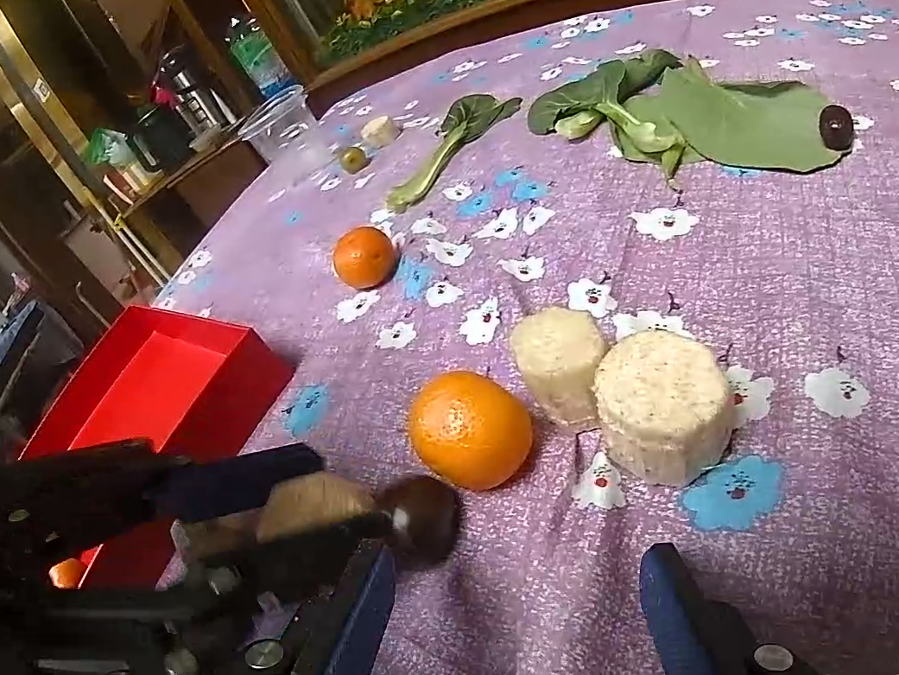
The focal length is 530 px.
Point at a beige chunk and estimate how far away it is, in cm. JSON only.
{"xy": [663, 396], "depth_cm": 12.2}
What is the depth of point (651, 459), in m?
0.128
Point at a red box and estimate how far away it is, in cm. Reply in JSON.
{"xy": [184, 372], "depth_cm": 29.5}
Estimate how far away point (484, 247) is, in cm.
23.8
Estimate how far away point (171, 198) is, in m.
1.700
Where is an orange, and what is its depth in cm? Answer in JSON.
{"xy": [467, 427], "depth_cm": 14.1}
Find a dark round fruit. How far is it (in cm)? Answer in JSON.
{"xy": [836, 123], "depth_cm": 19.0}
